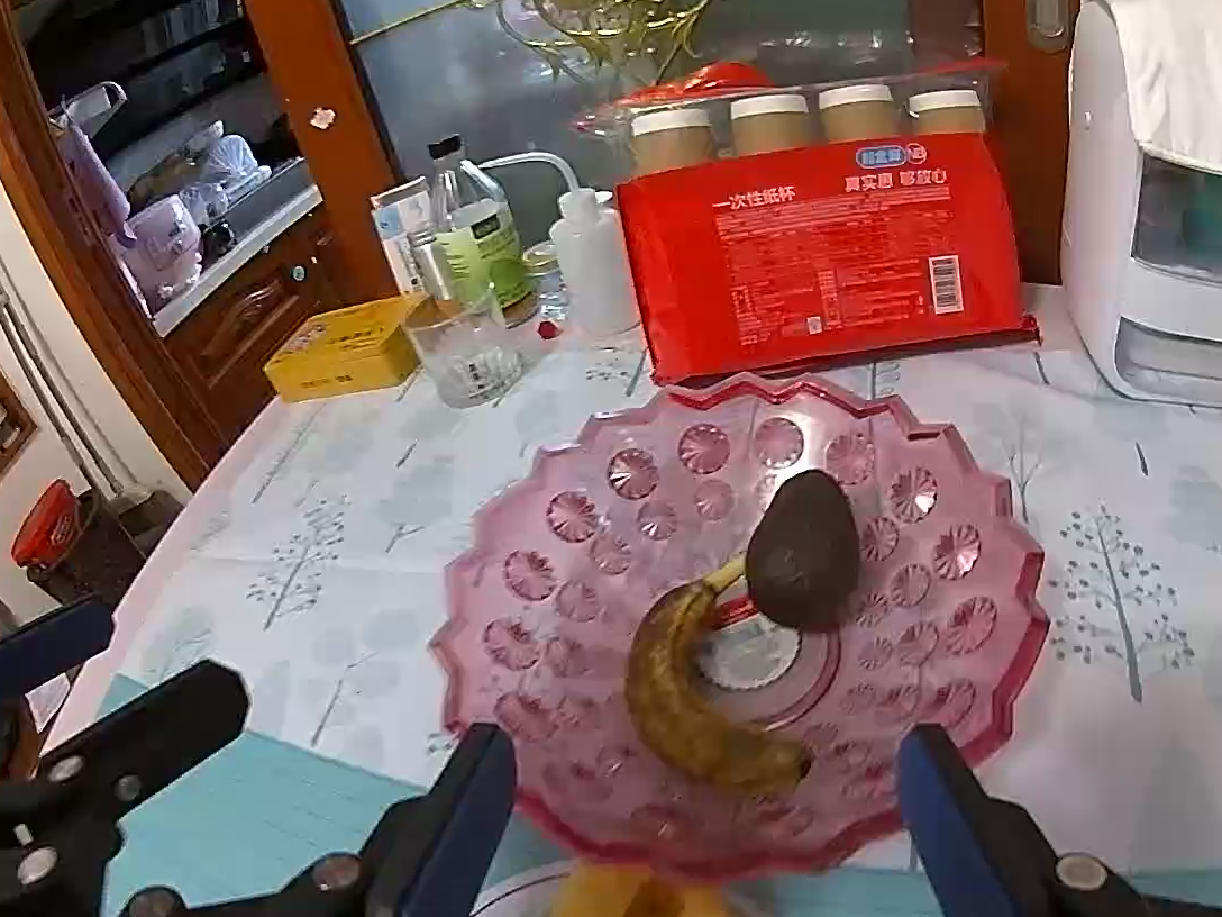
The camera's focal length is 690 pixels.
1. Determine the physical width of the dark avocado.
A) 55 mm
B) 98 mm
A
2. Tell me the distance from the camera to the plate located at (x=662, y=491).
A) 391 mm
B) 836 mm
A
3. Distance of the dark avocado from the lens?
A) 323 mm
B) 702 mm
A
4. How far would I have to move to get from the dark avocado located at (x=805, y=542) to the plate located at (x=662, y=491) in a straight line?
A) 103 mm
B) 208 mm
A
